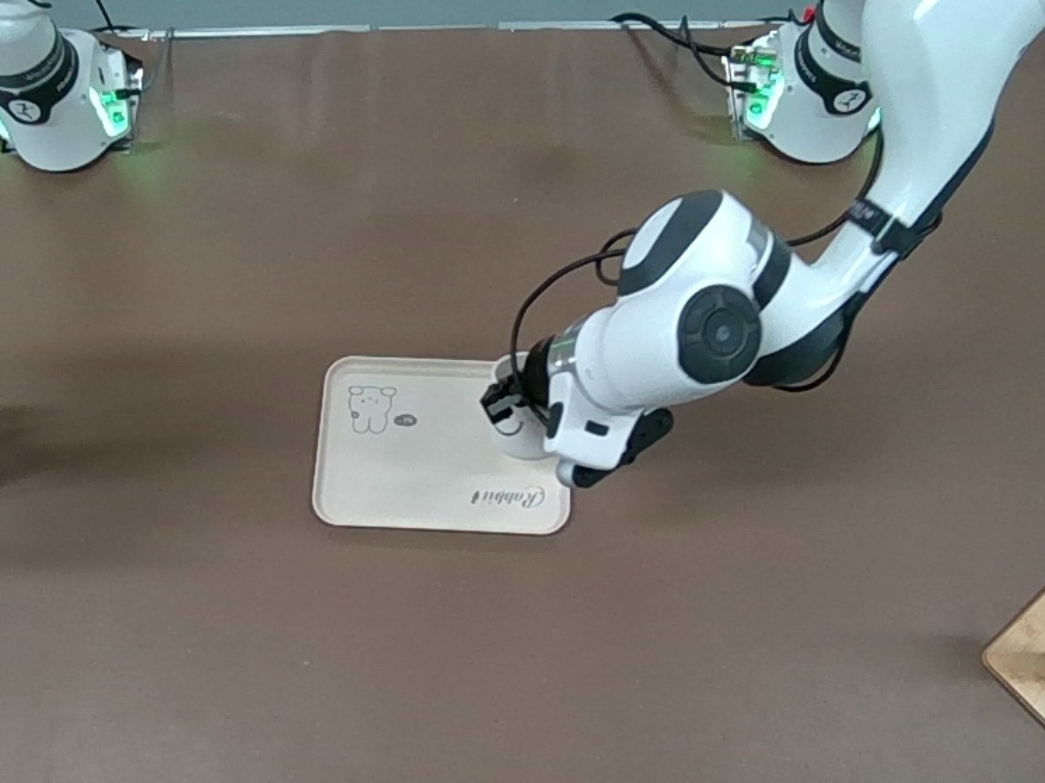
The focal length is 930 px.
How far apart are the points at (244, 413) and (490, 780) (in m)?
0.521
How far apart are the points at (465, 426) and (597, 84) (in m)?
0.555
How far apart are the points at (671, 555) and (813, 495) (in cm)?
18.9
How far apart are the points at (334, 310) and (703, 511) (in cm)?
52.7
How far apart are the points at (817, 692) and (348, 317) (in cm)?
71.2
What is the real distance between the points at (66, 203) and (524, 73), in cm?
66.3
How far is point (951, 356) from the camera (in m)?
1.161
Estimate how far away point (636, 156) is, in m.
1.280
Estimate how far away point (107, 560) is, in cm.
108.9
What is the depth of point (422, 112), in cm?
129.4
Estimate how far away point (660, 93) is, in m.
1.313
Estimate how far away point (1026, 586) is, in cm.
105.9
